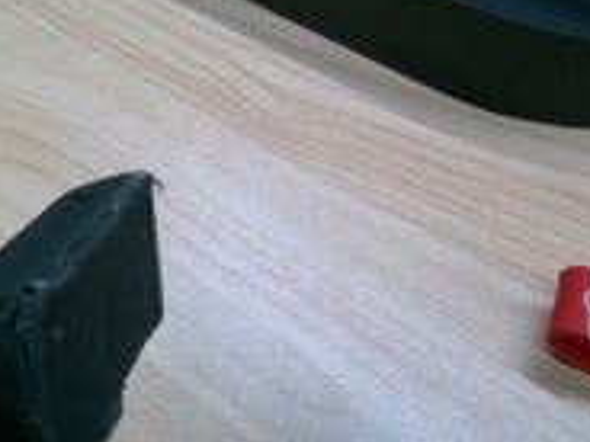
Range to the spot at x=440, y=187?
Approx. 0.171 metres
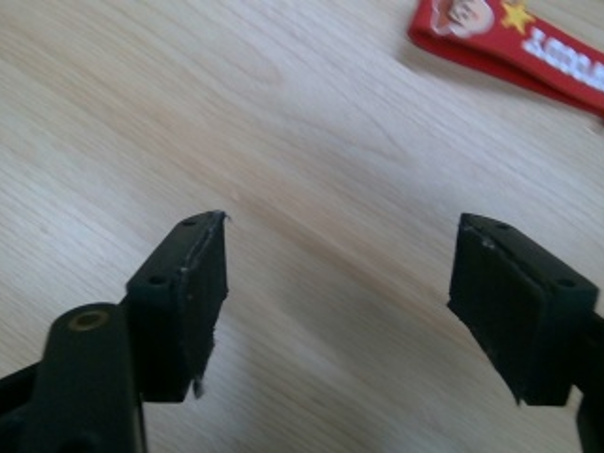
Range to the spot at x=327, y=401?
Approx. 0.127 metres
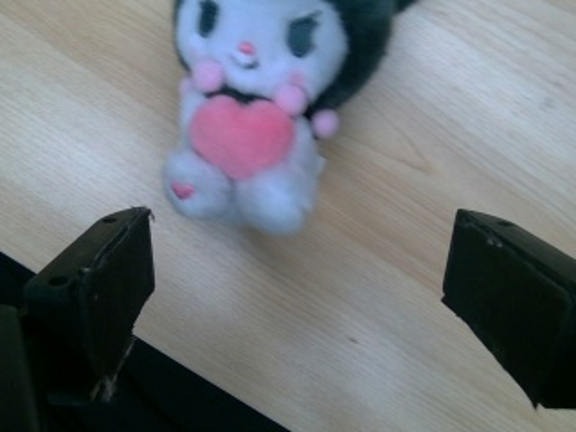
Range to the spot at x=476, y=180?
Approx. 0.167 metres
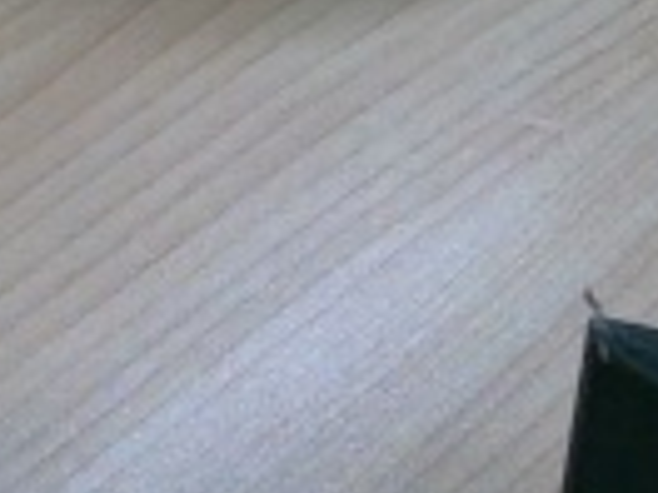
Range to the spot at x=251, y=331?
Approx. 0.159 metres
